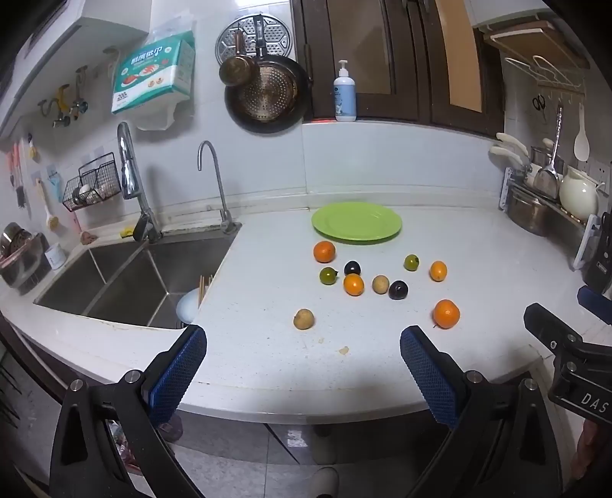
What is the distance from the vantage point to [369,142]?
569mm

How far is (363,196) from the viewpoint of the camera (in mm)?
644

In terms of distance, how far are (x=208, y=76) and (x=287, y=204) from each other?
0.450m

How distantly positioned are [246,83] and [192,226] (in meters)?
0.442

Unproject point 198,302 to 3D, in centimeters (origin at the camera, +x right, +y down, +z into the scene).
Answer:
(-26.8, 10.7, 55.1)

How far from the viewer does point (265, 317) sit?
1.080 feet

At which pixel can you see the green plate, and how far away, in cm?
(356,222), 56.0 cm

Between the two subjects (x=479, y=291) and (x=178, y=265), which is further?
(x=178, y=265)

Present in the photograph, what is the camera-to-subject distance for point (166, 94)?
1.284 ft

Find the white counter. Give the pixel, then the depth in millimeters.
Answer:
(382, 344), 271 millimeters

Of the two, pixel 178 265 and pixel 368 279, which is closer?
pixel 368 279

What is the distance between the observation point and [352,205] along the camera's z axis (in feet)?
2.035

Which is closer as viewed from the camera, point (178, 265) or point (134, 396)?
point (134, 396)

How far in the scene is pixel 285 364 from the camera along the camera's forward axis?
261 millimetres

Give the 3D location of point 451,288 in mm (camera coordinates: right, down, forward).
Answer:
(251, 49, 339)

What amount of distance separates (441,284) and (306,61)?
650 mm

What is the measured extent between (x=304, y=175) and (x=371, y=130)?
0.750 ft

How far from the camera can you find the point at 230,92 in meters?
0.466

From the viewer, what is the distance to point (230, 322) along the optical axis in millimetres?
324
